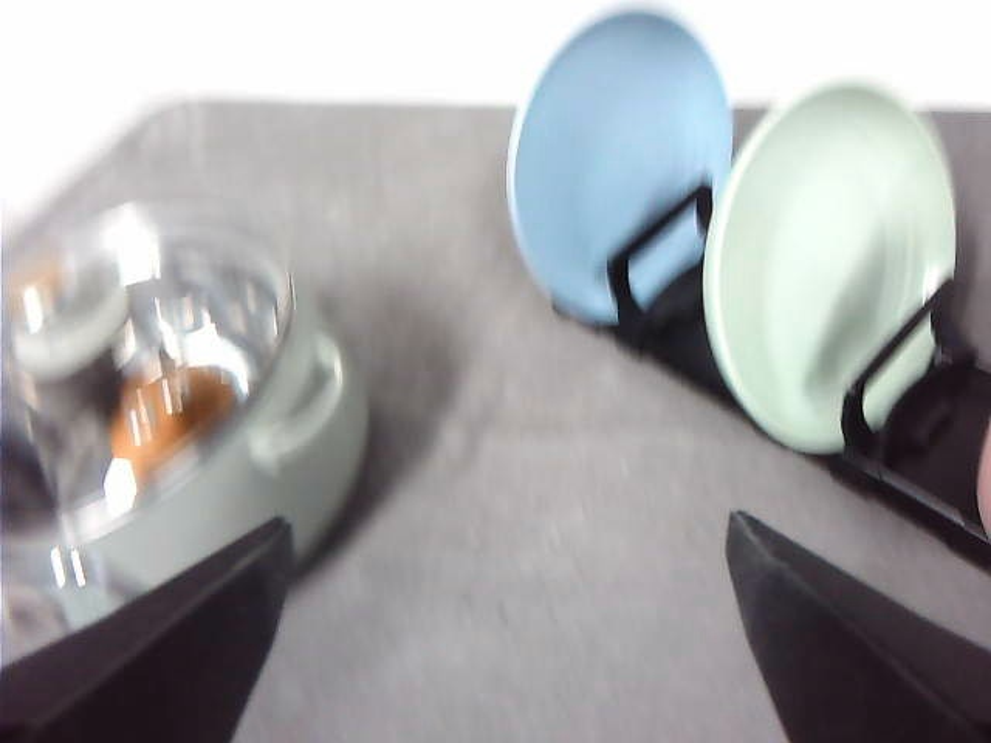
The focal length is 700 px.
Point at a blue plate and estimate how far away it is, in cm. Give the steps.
Location: (624, 124)
Opposite edges: (526, 261), (700, 45)
Size in the image = sqrt((700 - 526)**2 + (261 - 45)**2) = 277 px
Real size ~ 18.7 cm
Depth = focal length * real size / size in the image = 700 * 18.7 / 277 = 47.3 cm
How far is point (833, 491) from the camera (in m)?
0.418
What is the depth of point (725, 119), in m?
0.503
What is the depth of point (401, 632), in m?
0.418
